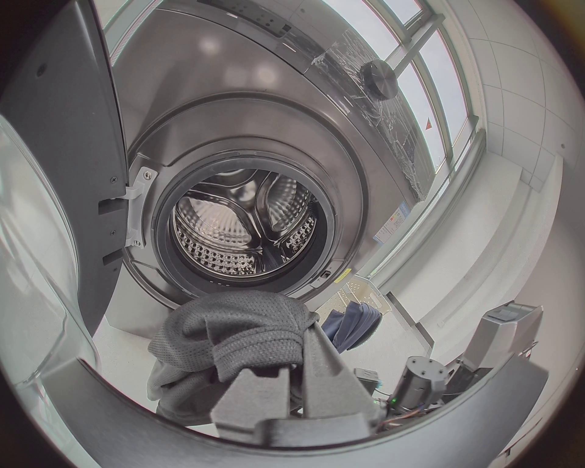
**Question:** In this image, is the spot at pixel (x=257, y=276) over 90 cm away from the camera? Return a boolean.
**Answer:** False

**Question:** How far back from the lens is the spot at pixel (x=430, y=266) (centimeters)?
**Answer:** 159.6 cm.

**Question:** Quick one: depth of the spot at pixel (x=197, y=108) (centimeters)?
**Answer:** 12.9 cm.

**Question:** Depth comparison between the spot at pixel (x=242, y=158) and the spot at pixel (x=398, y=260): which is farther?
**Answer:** The spot at pixel (x=398, y=260).

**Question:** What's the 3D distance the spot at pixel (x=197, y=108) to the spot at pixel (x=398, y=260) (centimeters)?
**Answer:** 226.5 cm.

